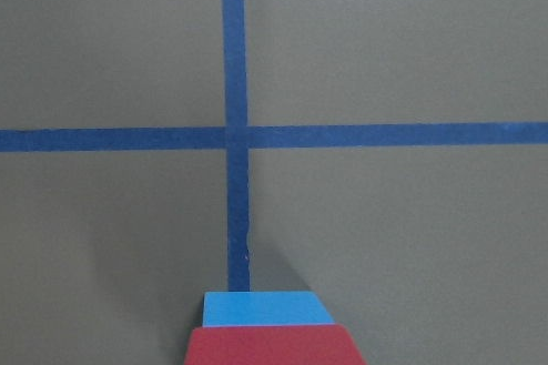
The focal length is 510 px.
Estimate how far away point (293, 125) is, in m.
0.235
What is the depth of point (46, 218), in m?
0.230
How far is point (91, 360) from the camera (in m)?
0.230
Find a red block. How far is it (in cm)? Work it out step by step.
Location: (272, 358)
Opposite edges: (186, 358), (362, 358)
Size in the image = 362 - 186 = 176 px
True size ≈ 5.2 cm
Distance from the camera = focal length · true size / size in the image = 510 · 5.2 / 176 = 15.1 cm
